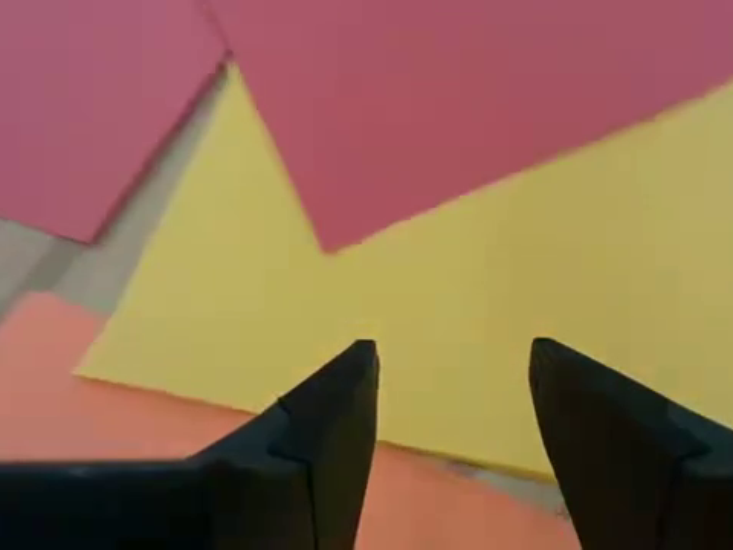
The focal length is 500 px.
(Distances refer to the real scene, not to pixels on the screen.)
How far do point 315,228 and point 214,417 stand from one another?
3.96 inches

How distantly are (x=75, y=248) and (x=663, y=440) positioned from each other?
0.923 feet

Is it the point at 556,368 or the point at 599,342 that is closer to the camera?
the point at 556,368

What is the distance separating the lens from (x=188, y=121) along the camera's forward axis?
299 millimetres

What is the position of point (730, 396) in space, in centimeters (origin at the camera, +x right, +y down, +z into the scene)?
(15.8, 5.3, 19.8)

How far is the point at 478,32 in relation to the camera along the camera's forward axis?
296 millimetres

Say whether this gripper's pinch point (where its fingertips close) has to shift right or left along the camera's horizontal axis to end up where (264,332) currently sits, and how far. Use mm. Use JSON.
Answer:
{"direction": "left", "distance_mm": 67}

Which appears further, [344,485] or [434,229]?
[434,229]

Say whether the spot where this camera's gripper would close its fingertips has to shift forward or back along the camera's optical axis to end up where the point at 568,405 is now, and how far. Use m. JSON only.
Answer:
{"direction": "back", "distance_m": 0.026}

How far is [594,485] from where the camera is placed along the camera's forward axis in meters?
0.07

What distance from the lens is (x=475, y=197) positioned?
0.25 meters

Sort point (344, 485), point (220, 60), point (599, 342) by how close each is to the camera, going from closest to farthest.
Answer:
point (344, 485), point (599, 342), point (220, 60)

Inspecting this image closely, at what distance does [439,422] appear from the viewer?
0.679ft

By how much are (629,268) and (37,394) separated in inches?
10.98

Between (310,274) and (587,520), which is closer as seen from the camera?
(587,520)

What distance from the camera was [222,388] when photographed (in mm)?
225

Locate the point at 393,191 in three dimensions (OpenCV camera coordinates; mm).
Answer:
(14, -43, 258)

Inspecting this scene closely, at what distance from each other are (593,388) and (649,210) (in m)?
0.20

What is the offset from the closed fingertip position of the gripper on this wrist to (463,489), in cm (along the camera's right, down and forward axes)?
(1.8, 6.6, 8.7)

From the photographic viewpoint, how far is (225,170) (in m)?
0.28

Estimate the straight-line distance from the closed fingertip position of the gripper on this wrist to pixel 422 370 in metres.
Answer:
0.11

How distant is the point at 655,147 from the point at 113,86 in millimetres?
315

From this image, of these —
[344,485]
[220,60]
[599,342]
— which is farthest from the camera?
[220,60]

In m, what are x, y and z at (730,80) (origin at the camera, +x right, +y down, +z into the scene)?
(0.209, -0.112, 0.264)

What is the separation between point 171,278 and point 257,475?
0.23 m

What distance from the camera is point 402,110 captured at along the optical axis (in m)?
0.28

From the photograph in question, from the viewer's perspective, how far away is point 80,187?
0.28 metres
